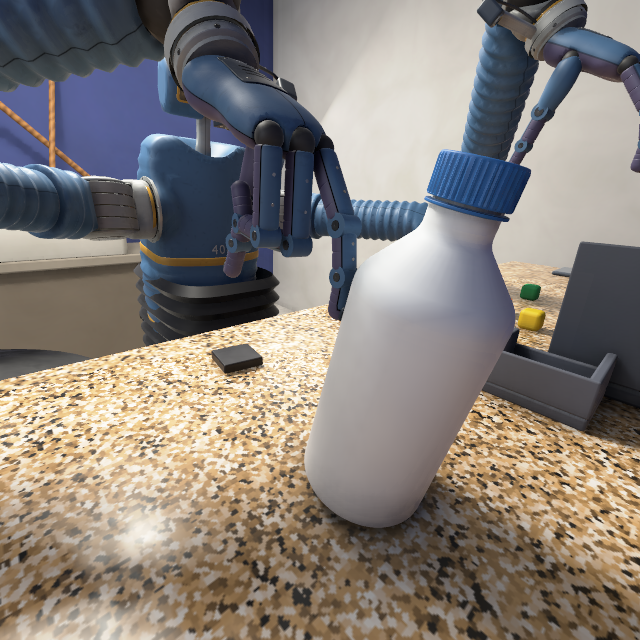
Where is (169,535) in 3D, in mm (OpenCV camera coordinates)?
(-94, 134, 213)

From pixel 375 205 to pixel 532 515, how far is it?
816 millimetres

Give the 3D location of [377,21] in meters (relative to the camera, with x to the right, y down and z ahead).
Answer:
(0.380, -1.971, 2.264)

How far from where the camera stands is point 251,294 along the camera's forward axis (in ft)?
2.967

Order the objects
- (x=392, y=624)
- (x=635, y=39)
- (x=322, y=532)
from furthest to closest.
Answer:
(x=635, y=39) → (x=322, y=532) → (x=392, y=624)

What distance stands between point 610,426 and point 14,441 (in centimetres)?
54.8

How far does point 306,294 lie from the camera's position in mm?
3348

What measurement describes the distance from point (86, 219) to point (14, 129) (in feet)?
7.151

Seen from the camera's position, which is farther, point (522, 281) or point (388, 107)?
point (388, 107)

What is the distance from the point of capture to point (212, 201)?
87.4 centimetres

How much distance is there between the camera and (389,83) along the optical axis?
7.507 feet

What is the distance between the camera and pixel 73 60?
25.5 centimetres

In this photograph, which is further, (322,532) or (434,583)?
(322,532)

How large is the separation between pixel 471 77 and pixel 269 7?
2.054 m

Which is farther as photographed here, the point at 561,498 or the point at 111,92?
the point at 111,92

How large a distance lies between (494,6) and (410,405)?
0.474 meters

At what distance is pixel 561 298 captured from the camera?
2.731ft

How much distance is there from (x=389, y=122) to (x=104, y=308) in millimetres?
2263

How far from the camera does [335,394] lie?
202 mm

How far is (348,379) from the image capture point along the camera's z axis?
19.0 cm

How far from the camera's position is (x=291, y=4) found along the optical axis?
276.7cm

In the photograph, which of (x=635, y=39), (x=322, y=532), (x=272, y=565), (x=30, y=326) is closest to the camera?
(x=272, y=565)

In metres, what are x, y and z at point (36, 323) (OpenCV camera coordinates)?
(-1.645, 0.020, 1.989)
